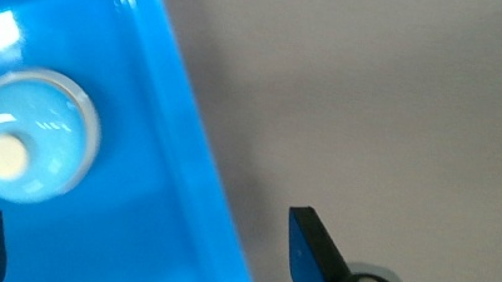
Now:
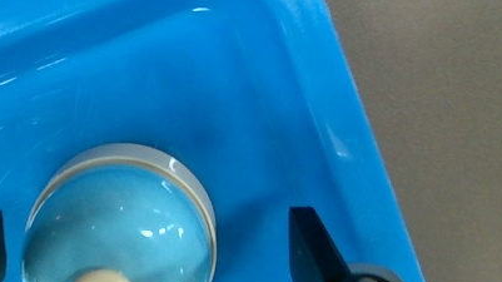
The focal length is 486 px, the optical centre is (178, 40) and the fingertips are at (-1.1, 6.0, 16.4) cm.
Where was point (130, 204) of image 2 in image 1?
[35, 103]
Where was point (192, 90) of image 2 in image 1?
[87, 37]
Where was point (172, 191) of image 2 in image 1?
[63, 98]
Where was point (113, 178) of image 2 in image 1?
[29, 87]
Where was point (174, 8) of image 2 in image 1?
out of view
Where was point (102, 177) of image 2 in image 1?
[23, 85]
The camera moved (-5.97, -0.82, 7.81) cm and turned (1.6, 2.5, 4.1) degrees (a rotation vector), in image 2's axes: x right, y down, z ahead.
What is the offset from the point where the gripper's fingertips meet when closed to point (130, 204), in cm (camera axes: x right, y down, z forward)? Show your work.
In image 1: (35, 103)
Lens distortion: small
With the camera's turn undone = (35, 103) rotated by (-1.6, -2.5, -4.1) degrees = (16, 129)
Parallax in x = 16 - 130 = -114 px
Pixels from centre = 16 - 178 = -162 px
Depth = (focal length * move right - pixels from centre * move ahead) / parallax = (486 * (-5.97) - (-162) * 7.81) / (-114) = (-2901.42 - (-1265.22)) / (-114) = -1636.2 / (-114) = 14.4 cm
Right of the camera = (x - centre x) * depth / focal length = (130 - 178) * 14.4 / 486 = -1.4 cm
Down from the camera = (y - centre y) * depth / focal length = (204 - 40) * 14.4 / 486 = 4.9 cm
From the fingertips = (right, down, depth) - fingertips = (-1.4, 4.9, 14.4) - (-1.1, 6.0, 16.4) = (-0.3, -1.1, -2.0) cm
Between the fingers? maybe
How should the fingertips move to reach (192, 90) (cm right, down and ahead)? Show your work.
In image 1: (87, 37)
Lens distortion: small
With the camera's turn undone = (87, 37) rotated by (-1.6, -2.5, -4.1) degrees = (65, 58)
Parallax in x = 65 - 192 = -127 px
Pixels from centre = 65 - 178 = -113 px
Depth = (focal length * move right - pixels from centre * move ahead) / parallax = (486 * (-5.97) - (-113) * 7.81) / (-127) = (-2901.42 - (-882.53)) / (-127) = -2018.89 / (-127) = 15.9 cm
Right of the camera = (x - centre x) * depth / focal length = (192 - 178) * 15.9 / 486 = 0.5 cm
Down from the camera = (y - centre y) * depth / focal length = (90 - 40) * 15.9 / 486 = 1.6 cm
From the fingertips = (right, down, depth) - fingertips = (0.5, 1.6, 15.9) - (-1.1, 6.0, 16.4) = (1.6, -4.4, -0.5) cm
Between the fingers? no
